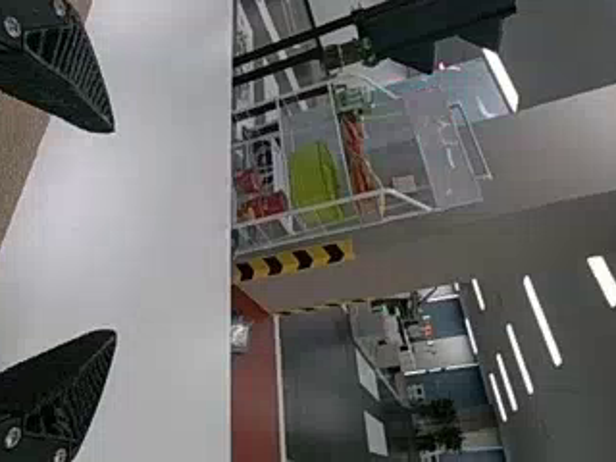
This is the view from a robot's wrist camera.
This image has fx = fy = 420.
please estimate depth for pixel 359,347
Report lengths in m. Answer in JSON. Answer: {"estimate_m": 7.005}
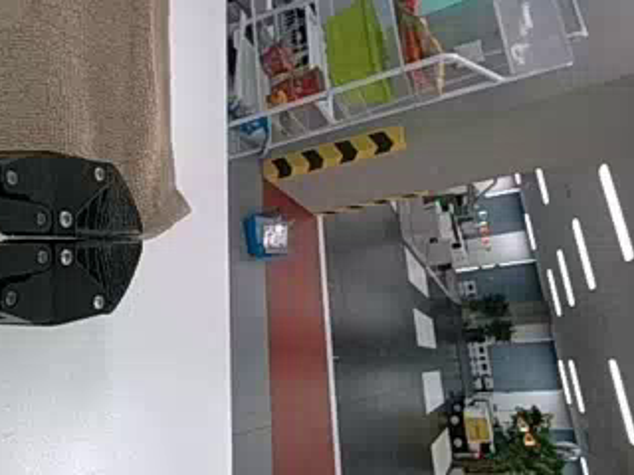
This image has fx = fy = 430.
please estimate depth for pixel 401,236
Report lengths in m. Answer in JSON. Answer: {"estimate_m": 6.506}
